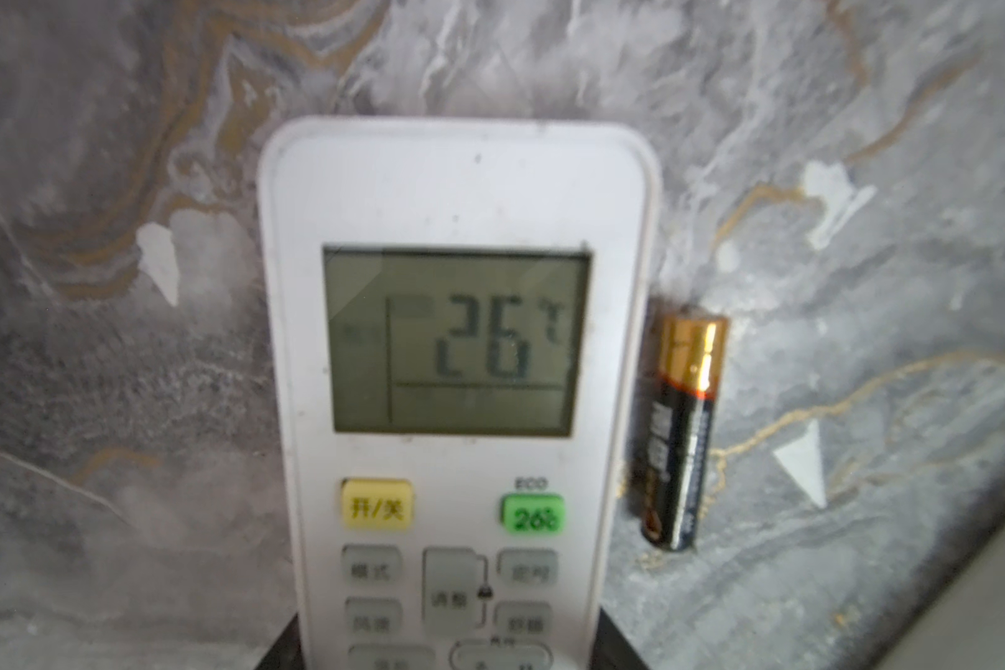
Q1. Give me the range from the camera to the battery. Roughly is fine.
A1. 7 centimetres.

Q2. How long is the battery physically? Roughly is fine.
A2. 4 centimetres.

